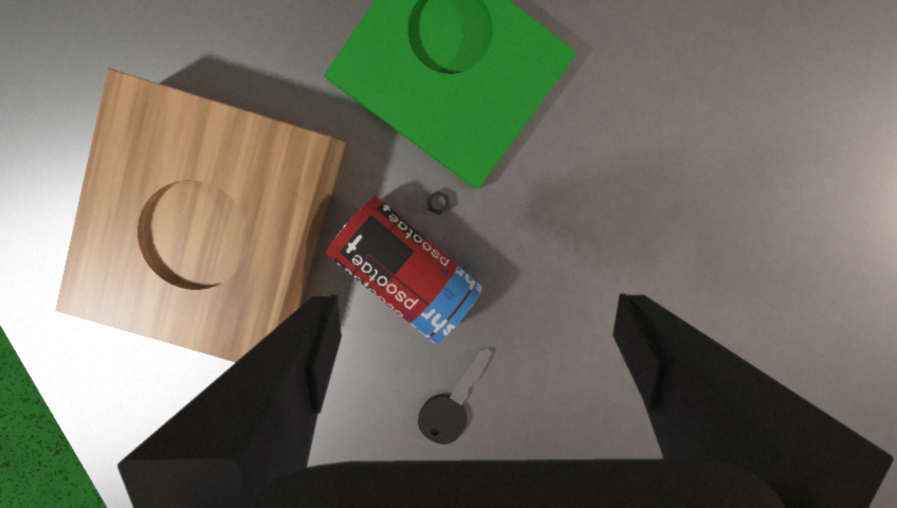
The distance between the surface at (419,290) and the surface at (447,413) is 7.2 centimeters.
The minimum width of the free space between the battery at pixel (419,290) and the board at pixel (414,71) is 2.8 centimeters.
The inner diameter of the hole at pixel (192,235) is 4.4 centimeters.
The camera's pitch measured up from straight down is 7°.
